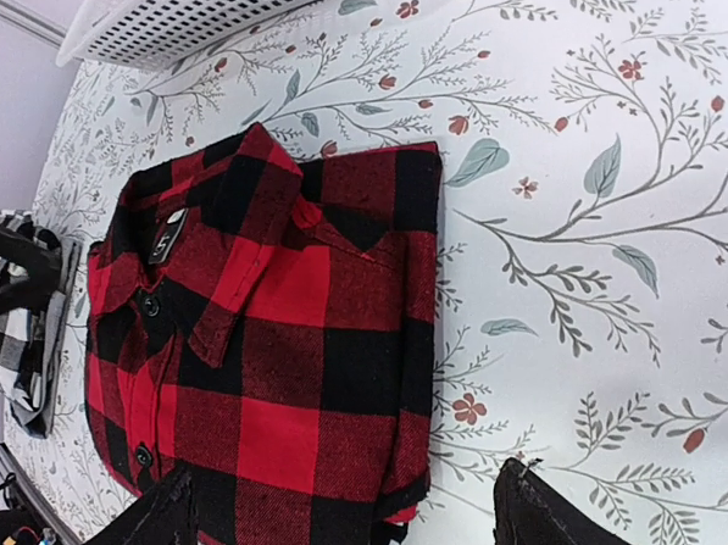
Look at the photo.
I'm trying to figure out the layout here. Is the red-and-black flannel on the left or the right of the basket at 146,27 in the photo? Right.
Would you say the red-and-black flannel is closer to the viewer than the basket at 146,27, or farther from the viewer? Closer.
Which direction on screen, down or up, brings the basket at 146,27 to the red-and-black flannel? Down.
